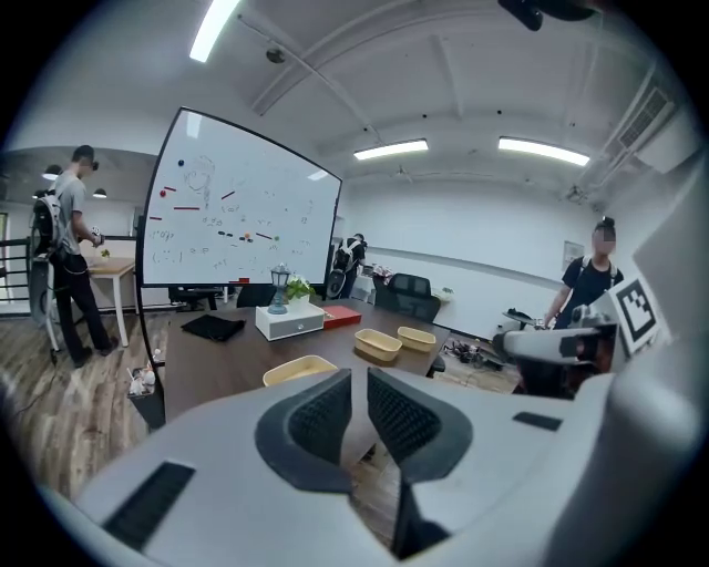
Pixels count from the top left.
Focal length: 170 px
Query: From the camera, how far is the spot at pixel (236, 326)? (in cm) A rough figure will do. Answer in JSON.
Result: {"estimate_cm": 53}
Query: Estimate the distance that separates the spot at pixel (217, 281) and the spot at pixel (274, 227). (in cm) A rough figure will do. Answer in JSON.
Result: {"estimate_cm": 46}
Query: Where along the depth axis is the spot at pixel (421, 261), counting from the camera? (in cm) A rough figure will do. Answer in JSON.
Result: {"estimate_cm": 326}
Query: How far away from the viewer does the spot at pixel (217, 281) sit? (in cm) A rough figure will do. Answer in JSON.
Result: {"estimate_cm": 75}
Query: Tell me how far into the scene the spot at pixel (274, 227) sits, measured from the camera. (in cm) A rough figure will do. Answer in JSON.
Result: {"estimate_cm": 95}
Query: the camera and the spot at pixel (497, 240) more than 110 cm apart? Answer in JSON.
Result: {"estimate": true}
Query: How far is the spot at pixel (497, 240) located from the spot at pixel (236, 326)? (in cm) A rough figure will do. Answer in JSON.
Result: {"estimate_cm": 358}
